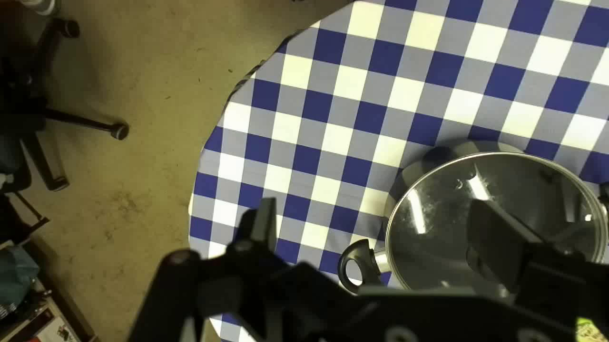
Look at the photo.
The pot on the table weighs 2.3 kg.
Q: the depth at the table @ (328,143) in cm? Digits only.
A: 54.6
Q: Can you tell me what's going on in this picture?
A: A black robot gripper is held over a pot with a glass lid on a table with a blue and white checkered cloth, with part of a wheeled chair on the floor to the left.
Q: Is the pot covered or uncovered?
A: Covered with a lid
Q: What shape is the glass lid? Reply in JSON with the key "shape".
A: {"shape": "round"}
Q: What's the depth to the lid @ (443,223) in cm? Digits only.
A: 53.8
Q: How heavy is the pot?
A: 2.3 kg
